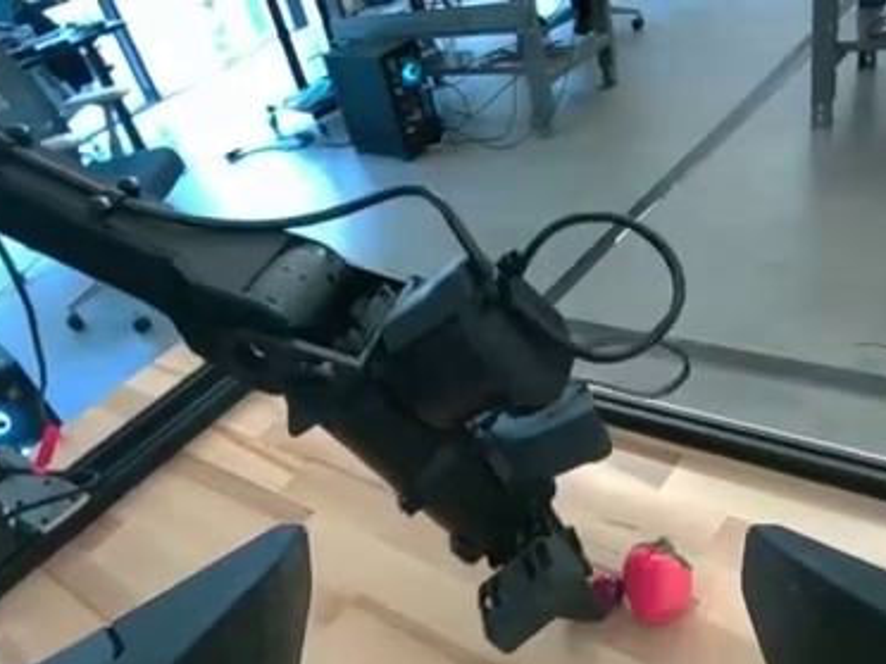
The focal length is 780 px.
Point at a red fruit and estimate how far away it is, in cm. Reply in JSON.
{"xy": [656, 569], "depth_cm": 48.1}
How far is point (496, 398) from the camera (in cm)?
35.4
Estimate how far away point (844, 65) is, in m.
3.511
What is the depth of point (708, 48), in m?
4.102
